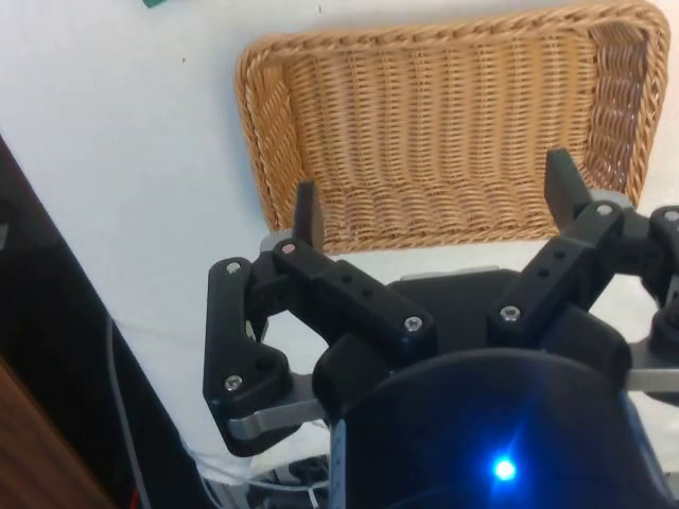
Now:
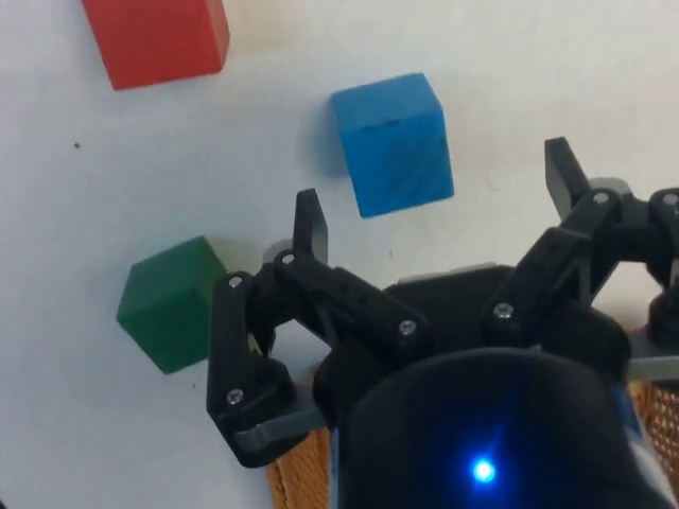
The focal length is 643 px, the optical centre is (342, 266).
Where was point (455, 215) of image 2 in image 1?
out of view
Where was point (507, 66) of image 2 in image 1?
out of view
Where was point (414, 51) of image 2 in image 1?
out of view
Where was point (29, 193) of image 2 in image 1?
out of view
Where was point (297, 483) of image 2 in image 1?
[271, 146]
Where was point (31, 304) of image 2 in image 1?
out of view
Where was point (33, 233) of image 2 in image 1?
out of view
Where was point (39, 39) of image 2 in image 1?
out of view
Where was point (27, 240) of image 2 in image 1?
out of view
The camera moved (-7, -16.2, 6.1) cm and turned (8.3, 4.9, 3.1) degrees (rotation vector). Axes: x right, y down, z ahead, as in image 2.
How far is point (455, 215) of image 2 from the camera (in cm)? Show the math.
In image 1: out of view, so can't triangulate
Estimated depth ~ 38.8 cm
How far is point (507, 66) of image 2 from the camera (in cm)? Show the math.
In image 1: out of view, so can't triangulate
Estimated depth ~ 33.8 cm
